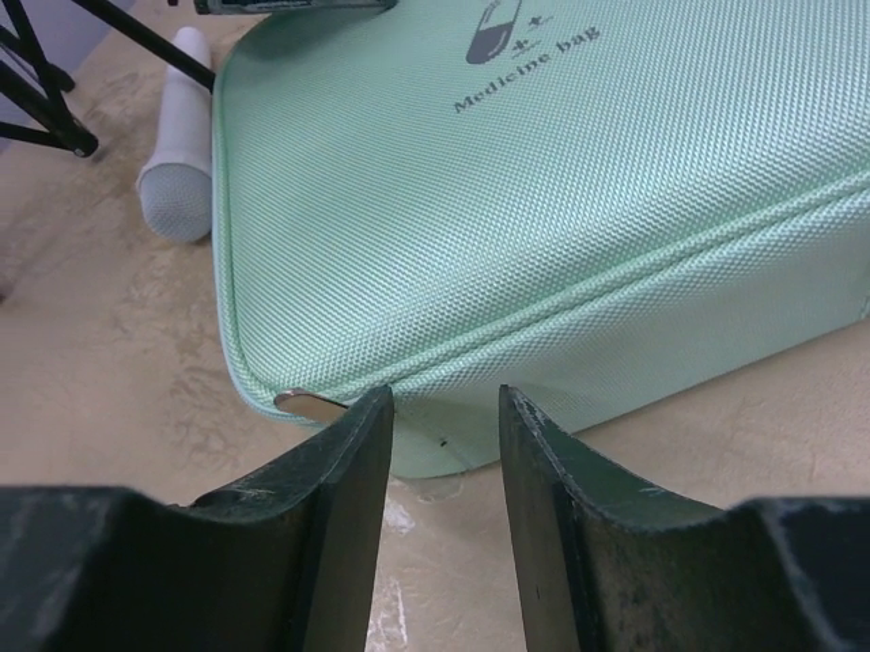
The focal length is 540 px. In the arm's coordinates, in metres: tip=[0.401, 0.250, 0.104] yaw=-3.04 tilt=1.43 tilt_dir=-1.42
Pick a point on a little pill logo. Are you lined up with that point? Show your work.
Little pill logo: at (491, 40)
Where the gripper would land if lowered straight down: (443, 401)
Gap right in the picture: about 0.027 m
Gap up in the picture: about 0.126 m
Picture right, in the arm's axes = (cos(yaw), sin(yaw)) = (cos(-3.04), sin(-3.04)) = (-0.995, -0.101)
Picture up, in the arm's axes = (-sin(yaw), cos(yaw)) = (0.101, -0.995)
Move = gap right * picture right + gap up * picture up = 0.027 * (-0.995, -0.101) + 0.126 * (0.101, -0.995) = (-0.014, -0.128) m
Target = tip + move = (0.401, 0.250) + (-0.014, -0.128) = (0.387, 0.122) m
Length of the move = sqrt((-0.014)^2 + (-0.128)^2) = 0.129 m
Lined up (within 0.02 m)? 0.129 >= 0.02, so no
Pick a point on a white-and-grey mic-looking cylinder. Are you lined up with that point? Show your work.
White-and-grey mic-looking cylinder: at (173, 184)
Where the gripper would land if lowered straight down: (443, 401)
Gap right in the picture: about -0.183 m
Gap up in the picture: about 0.180 m
Picture right, in the arm's axes = (cos(yaw), sin(yaw)) = (cos(-3.04), sin(-3.04)) = (-0.995, -0.101)
Picture up, in the arm's axes = (-sin(yaw), cos(yaw)) = (0.101, -0.995)
Move = gap right * picture right + gap up * picture up = -0.183 * (-0.995, -0.101) + 0.180 * (0.101, -0.995) = (0.200, -0.161) m
Target = tip + move = (0.401, 0.250) + (0.200, -0.161) = (0.601, 0.089) m
Length of the move = sqrt(0.200^2 + (-0.161)^2) = 0.257 m
Lined up (within 0.02 m)? 0.257 >= 0.02, so no
